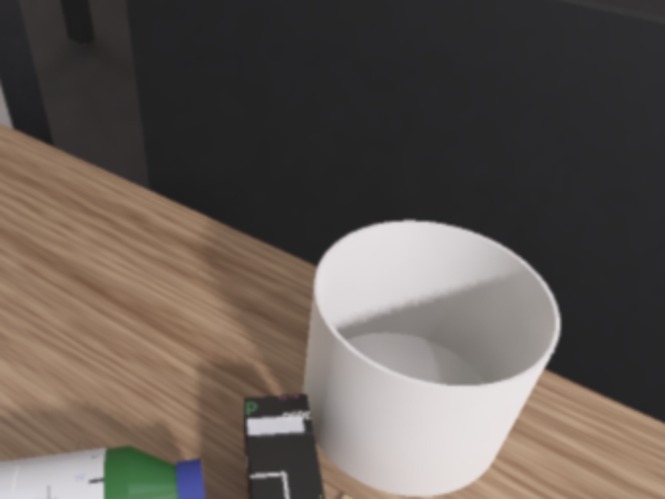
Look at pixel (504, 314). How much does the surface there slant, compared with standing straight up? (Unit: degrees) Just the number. 0
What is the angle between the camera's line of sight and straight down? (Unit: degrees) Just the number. 52
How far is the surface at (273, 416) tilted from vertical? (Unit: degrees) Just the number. 90
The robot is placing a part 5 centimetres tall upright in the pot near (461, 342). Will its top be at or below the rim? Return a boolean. true
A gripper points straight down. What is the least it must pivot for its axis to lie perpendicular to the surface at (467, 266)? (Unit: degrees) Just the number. 90
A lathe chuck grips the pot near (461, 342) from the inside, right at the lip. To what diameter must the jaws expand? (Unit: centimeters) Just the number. 13
